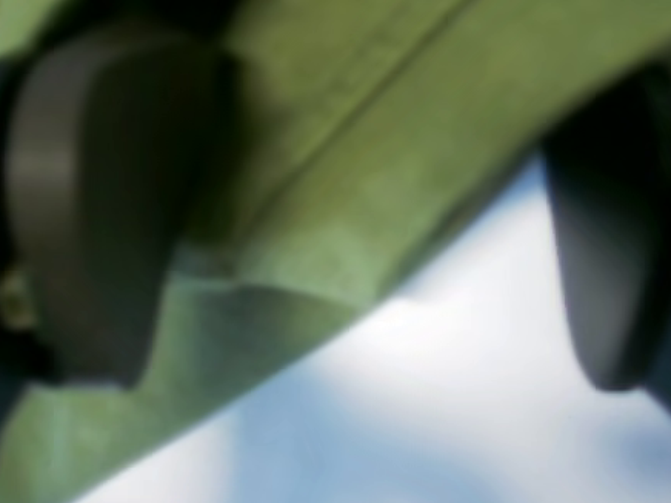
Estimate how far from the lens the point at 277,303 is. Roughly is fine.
6 in
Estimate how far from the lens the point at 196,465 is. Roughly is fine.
7 in
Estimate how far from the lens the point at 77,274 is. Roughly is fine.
3 in
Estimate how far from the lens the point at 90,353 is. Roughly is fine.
4 in
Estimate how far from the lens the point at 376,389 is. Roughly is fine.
6 in
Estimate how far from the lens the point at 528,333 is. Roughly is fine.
5 in
